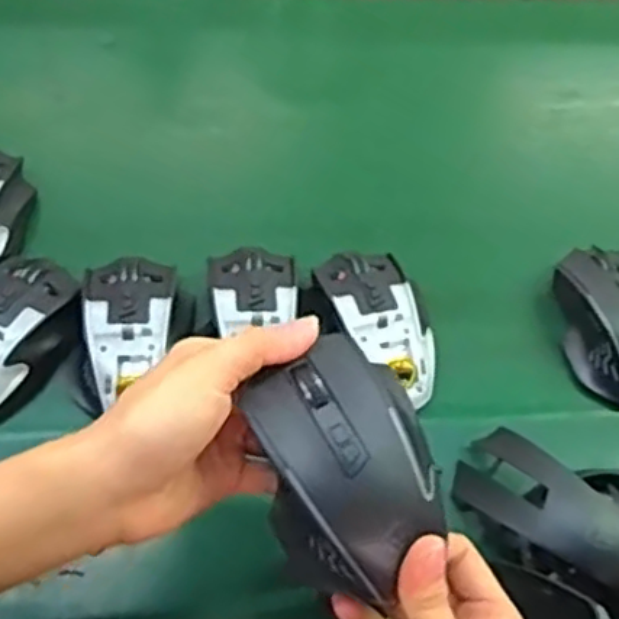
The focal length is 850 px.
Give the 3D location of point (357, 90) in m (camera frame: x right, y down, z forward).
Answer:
(0.039, -0.178, 0.699)

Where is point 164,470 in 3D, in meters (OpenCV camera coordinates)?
(-0.058, 0.065, 0.339)

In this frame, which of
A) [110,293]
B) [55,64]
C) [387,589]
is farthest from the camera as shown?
[55,64]

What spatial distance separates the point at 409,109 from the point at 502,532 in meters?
0.36

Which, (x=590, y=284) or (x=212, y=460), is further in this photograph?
(x=590, y=284)

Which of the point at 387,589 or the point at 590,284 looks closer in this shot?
the point at 387,589

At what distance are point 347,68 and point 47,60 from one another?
0.25 meters

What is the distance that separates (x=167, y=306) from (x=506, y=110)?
1.118ft

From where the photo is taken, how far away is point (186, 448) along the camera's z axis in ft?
1.12

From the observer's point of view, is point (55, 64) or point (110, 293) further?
point (55, 64)

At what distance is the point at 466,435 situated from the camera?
0.53 metres

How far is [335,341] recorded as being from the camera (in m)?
0.37

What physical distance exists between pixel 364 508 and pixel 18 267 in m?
0.31

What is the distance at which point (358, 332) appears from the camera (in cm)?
53.1

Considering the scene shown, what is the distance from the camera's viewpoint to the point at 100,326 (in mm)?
514

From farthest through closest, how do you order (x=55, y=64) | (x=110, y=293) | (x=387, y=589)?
(x=55, y=64)
(x=110, y=293)
(x=387, y=589)

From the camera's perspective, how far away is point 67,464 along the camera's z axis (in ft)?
1.08

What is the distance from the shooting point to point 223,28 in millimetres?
714

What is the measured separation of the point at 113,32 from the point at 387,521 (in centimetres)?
51.2

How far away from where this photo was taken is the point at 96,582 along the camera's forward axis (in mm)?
467

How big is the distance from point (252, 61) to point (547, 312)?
315 mm

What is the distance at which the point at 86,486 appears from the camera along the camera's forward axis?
1.073 ft

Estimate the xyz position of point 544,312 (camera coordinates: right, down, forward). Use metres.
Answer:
(0.164, 0.002, 0.598)
